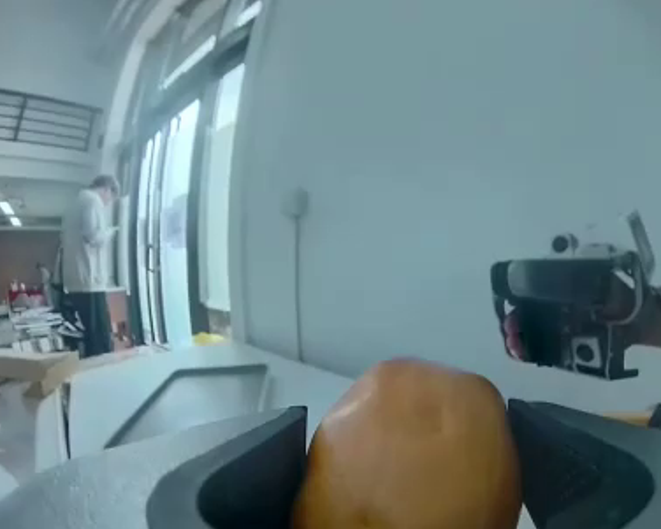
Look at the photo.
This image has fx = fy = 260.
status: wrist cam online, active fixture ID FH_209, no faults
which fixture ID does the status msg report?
The active fixture ID is FH_209.
is pixel [445, 334] further away than 33 inches from cam
No
Estimate the camera's range to the round golden-brown bun at [408, 492]. No need to be exact.
3 inches
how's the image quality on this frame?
It's a bit soft and hazy with a cool blue-green tint, and the windows are very bright.
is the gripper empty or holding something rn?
holding something
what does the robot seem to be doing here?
It seems to be gripping a rounded brown item, maybe to pick it up or move it.
